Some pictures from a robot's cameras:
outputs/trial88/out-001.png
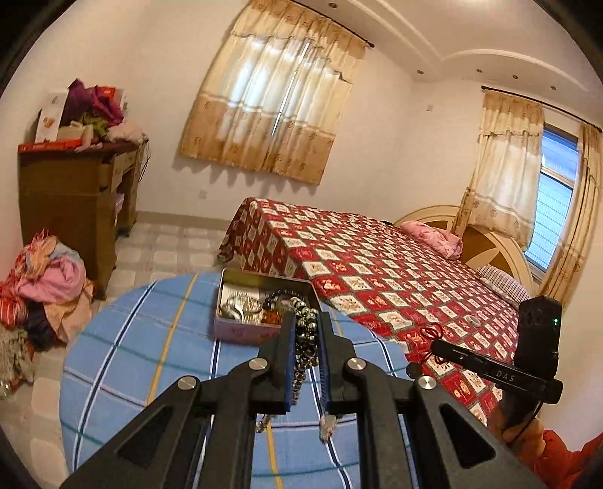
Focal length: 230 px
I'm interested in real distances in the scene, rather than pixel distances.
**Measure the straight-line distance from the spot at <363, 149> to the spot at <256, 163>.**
Just about 1.30 metres.

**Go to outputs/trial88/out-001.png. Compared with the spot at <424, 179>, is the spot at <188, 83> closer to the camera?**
yes

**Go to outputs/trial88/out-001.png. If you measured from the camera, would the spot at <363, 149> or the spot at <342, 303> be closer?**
The nearer one is the spot at <342, 303>.

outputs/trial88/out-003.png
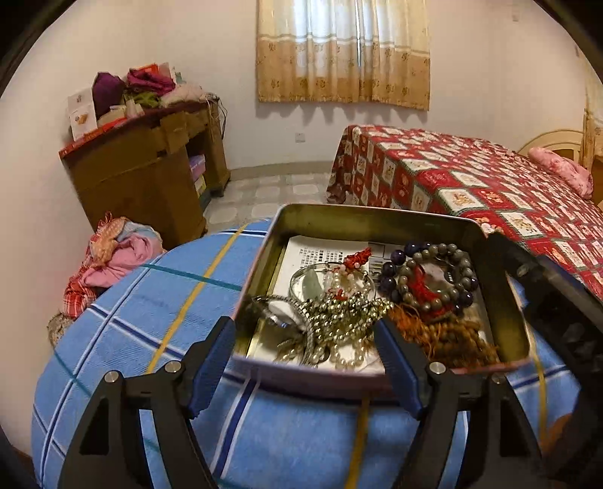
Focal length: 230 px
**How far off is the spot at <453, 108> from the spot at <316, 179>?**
Straight line: 1.57 metres.

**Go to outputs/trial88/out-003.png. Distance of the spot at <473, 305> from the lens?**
Around 0.16 metres.

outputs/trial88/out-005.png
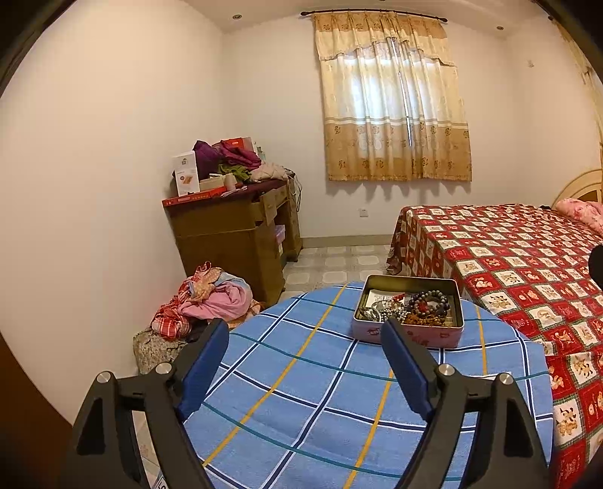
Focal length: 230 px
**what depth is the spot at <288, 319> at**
I'd say 0.45 metres.

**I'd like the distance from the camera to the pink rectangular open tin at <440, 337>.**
The pink rectangular open tin at <440, 337> sits about 0.32 metres away.

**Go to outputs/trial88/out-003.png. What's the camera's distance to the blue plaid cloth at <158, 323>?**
0.17 metres, roughly.

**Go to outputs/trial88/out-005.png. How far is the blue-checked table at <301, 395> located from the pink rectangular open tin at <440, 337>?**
They're about 0.24 metres apart.

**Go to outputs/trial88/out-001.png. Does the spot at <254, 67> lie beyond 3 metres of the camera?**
no

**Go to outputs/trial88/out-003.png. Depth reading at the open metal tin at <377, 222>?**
0.21 metres.

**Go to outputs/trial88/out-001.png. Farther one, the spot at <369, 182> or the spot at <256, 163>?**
the spot at <369, 182>

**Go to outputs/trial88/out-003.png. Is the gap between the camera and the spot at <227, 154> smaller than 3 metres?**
yes

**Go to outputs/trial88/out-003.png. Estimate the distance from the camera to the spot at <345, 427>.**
Roughly 0.11 metres from the viewpoint.

